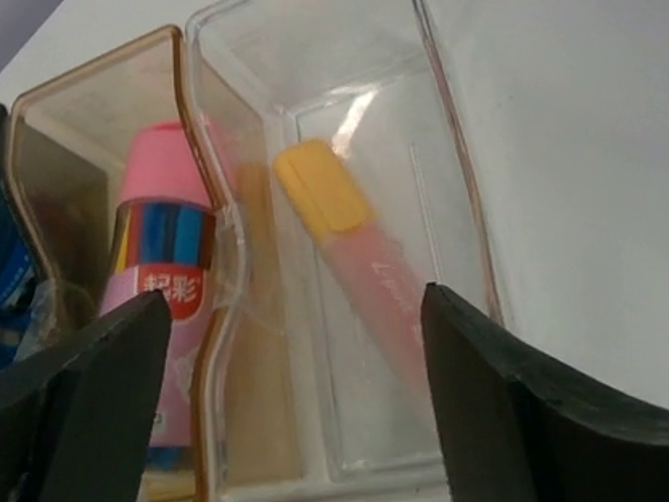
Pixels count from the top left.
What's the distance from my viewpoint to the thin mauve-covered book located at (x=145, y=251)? Not in view.
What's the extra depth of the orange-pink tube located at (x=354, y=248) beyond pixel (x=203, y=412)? ~0.045 m.
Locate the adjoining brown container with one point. (x=65, y=119)
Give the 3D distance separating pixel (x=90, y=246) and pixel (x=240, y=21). ~0.109 m.
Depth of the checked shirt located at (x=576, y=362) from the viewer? Not visible.
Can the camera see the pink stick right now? Yes.
